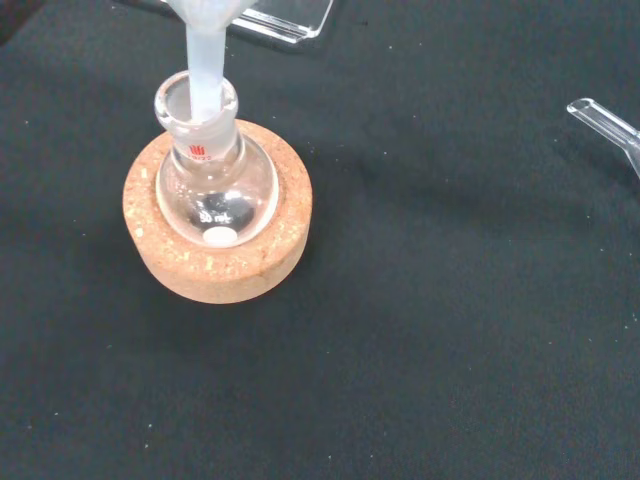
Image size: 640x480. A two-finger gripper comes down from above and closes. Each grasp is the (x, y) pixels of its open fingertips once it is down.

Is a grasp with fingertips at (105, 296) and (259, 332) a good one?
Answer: No

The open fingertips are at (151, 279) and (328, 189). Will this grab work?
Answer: No

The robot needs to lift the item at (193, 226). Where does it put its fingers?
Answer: [[103, 176], [299, 103]]

